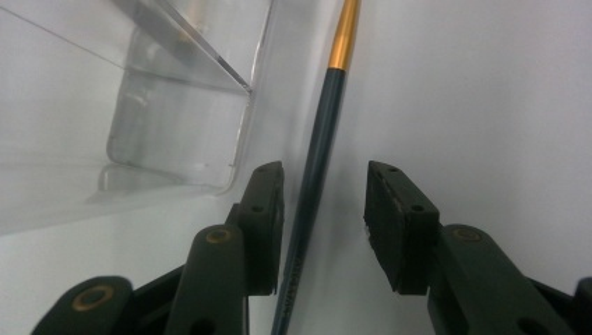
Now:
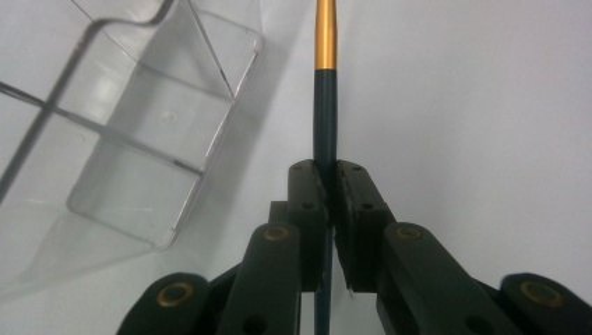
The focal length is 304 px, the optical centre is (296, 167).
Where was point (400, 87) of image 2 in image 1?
out of view
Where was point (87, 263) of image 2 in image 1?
[144, 218]
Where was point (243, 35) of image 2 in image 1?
out of view
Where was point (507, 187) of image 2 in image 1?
out of view
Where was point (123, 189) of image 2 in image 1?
[164, 128]
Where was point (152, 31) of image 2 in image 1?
out of view
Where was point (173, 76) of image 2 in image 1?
out of view
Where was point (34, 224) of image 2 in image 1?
[79, 184]
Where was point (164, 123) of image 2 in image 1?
[194, 39]
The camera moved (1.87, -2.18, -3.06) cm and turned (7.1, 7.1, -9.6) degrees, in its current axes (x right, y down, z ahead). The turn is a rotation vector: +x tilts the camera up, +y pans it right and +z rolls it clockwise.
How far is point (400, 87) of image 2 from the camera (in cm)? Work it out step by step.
Match in image 1: out of view, so can't triangulate
Estimated depth ≈ 16.4 cm
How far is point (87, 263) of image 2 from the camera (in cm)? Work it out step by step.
Match in image 1: (144, 218)
Lens distortion: small
Without the rotation = (144, 218) rotated by (-7.1, -7.1, 9.6) degrees = (78, 231)
Disparity in y = 231 - 263 = -32 px
Pixels from centre = 231 - 167 = 64 px
Depth = (focal length · move down - pixels from centre · move ahead) / disparity = (304 · (-2.18) - 64 · (-3.06)) / (-32) = (-662.72 - (-195.84)) / (-32) = -466.88 / (-32) = 14.6 cm
